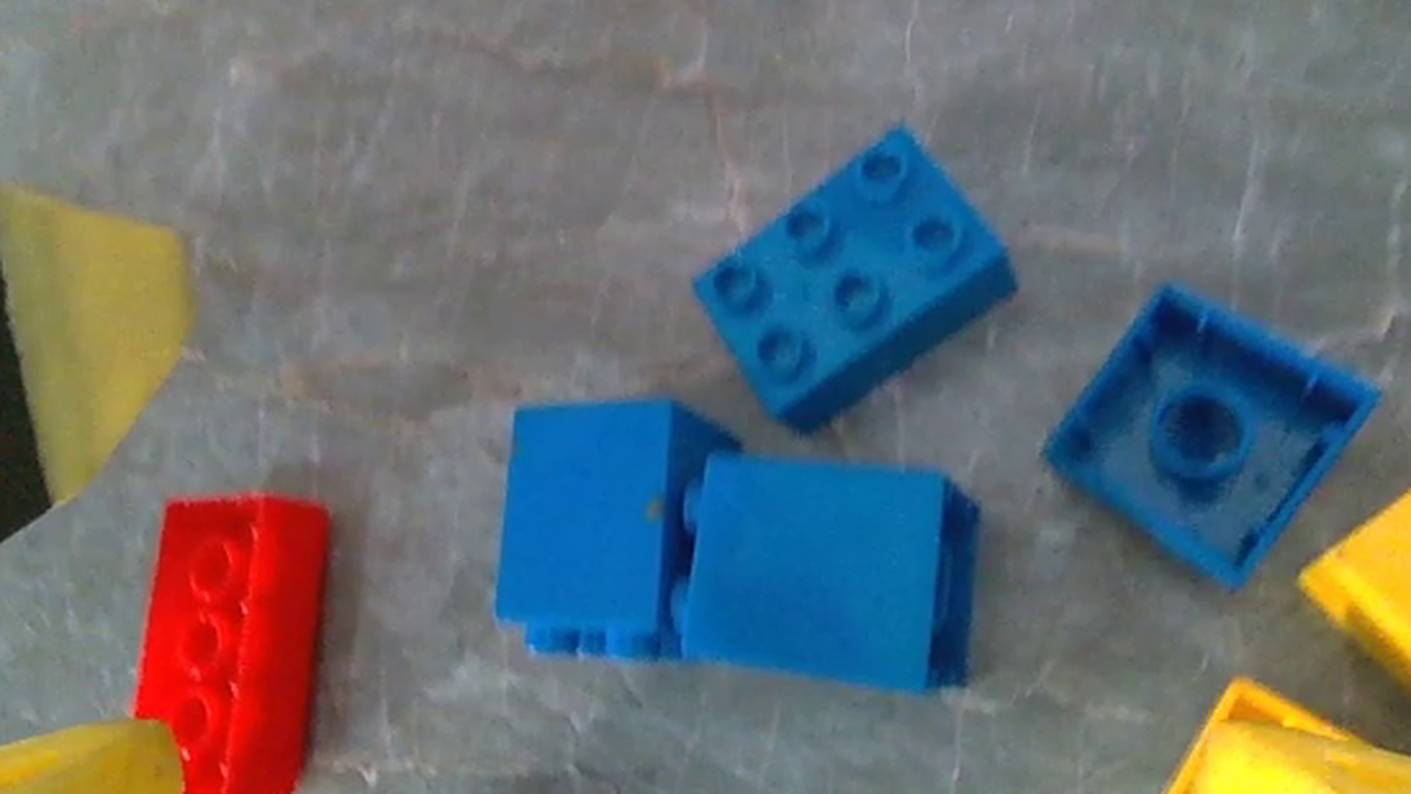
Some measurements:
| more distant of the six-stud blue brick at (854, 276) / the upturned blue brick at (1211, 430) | the six-stud blue brick |
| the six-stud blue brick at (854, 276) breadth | 4.7 centimetres |
